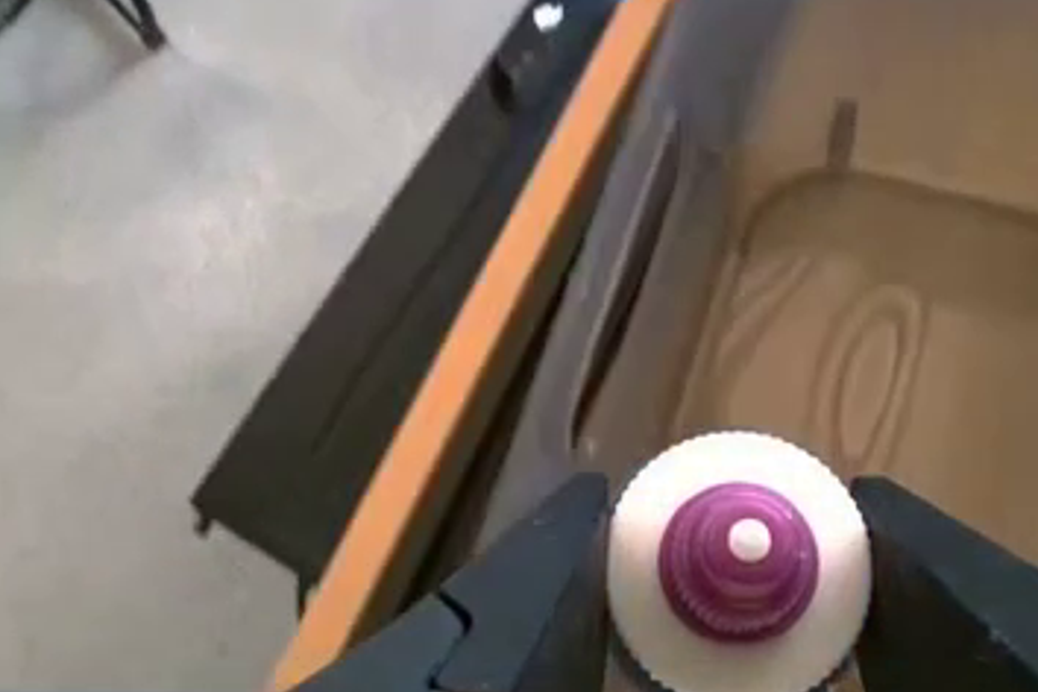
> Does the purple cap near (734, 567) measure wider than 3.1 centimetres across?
no
